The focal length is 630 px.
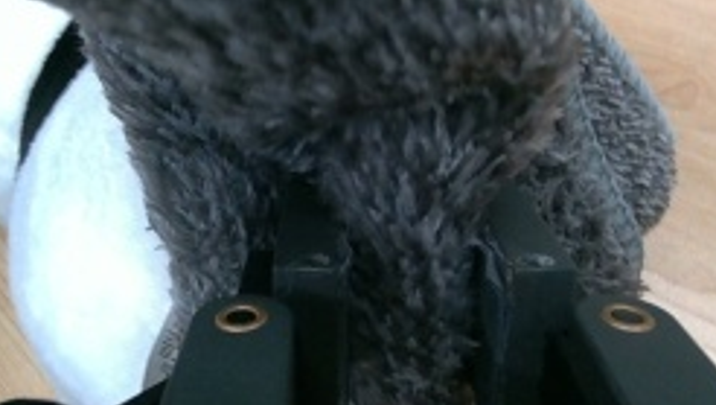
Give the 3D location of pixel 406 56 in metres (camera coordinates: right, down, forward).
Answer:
(0.005, -0.017, 0.072)

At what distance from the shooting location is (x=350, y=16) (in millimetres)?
70

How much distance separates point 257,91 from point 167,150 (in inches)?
0.81

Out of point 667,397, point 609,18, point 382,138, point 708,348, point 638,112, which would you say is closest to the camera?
point 667,397

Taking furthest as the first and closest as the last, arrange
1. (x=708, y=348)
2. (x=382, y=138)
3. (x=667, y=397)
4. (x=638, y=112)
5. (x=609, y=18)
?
1. (x=609, y=18)
2. (x=708, y=348)
3. (x=638, y=112)
4. (x=382, y=138)
5. (x=667, y=397)

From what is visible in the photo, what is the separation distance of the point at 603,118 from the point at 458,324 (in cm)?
8.3

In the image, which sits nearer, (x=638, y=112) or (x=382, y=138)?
(x=382, y=138)

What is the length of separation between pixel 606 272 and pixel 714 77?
157 millimetres

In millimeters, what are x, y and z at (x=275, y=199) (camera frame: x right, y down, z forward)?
(-12, 0, 92)

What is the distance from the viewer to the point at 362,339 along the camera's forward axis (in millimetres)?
86

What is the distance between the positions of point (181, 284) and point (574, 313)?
0.190 ft

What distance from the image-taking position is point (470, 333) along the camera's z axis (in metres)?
0.085

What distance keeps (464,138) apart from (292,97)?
22 millimetres

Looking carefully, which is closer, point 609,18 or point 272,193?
point 272,193

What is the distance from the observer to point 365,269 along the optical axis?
0.084 meters

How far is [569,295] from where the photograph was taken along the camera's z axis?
7.5 centimetres

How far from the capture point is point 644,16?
0.828ft

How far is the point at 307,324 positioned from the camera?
7.4cm

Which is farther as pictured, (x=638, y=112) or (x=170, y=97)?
(x=638, y=112)

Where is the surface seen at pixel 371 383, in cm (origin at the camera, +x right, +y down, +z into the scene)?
(0.2, 2.5, 8.8)

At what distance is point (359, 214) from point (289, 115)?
16 millimetres

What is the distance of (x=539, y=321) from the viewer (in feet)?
0.246

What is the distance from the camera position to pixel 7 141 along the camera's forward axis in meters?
0.185
